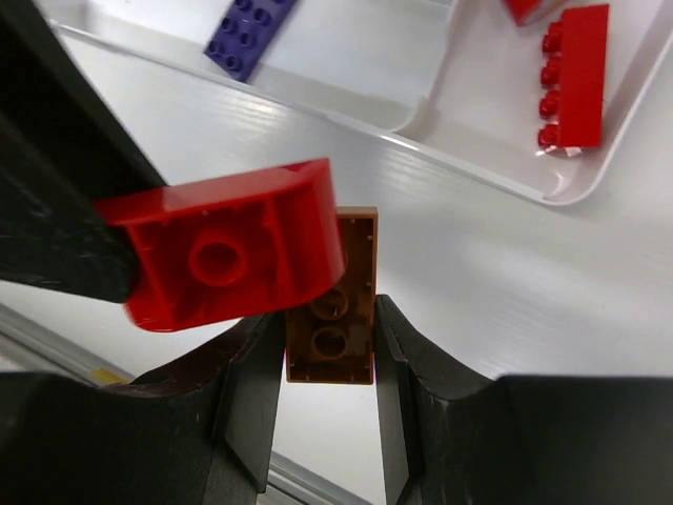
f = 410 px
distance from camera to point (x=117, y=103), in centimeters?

~30.1 cm

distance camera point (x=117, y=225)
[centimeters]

~8.9 cm

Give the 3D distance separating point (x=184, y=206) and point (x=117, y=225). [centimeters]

~1.6 cm

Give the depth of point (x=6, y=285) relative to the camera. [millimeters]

~361 mm

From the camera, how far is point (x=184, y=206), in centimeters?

~8.8 cm

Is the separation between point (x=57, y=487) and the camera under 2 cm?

No

